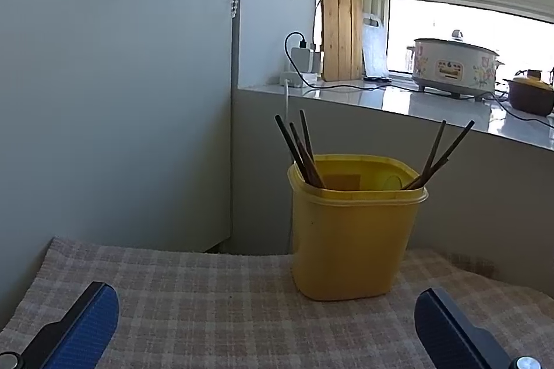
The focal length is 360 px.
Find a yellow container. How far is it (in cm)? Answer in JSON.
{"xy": [353, 226], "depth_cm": 34.3}
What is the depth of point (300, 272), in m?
0.395
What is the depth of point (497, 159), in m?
0.430
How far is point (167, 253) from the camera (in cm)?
46.2
